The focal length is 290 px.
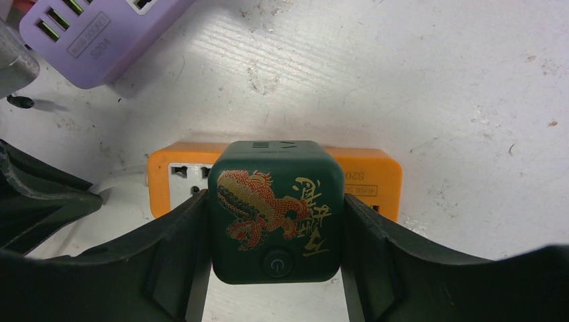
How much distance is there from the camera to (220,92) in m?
0.203

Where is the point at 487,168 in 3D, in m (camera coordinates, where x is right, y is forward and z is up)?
(0.141, 0.198, -0.005)

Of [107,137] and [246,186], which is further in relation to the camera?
[107,137]

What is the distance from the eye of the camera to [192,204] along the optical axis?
116 mm

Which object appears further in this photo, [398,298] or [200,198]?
[200,198]

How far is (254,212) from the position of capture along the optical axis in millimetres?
115

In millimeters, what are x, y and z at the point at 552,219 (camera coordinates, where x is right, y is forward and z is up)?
(189, 202, -41)

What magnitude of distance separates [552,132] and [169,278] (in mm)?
242

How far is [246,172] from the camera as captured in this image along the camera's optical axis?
0.369ft

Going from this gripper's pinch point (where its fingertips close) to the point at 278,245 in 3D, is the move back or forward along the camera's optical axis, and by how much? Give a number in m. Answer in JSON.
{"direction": "back", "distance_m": 0.032}

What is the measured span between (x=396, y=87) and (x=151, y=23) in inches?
6.20

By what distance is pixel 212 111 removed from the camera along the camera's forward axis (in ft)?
0.677

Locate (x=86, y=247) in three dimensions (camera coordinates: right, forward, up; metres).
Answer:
(-0.162, 0.239, -0.072)

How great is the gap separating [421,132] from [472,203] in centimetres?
6.4

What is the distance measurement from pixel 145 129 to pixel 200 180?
67mm

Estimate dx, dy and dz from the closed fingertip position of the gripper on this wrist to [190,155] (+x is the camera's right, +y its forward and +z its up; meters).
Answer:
(-0.054, 0.032, 0.021)

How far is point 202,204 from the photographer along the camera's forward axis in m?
0.120

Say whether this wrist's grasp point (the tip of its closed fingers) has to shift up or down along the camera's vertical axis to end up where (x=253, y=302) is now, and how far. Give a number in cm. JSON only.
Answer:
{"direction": "down", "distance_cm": 9.8}

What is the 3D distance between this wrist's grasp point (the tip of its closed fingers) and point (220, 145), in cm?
7.3

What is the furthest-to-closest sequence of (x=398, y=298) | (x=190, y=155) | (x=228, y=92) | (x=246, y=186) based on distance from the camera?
(x=228, y=92), (x=190, y=155), (x=246, y=186), (x=398, y=298)

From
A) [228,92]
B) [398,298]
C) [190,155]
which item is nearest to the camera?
[398,298]

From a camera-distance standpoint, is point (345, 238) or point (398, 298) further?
point (345, 238)

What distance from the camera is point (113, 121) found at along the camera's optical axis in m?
0.214

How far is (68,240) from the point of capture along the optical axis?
0.783 ft

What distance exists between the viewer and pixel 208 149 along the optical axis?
18.8 cm

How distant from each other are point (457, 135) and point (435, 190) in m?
0.040

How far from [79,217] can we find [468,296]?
24.1 cm
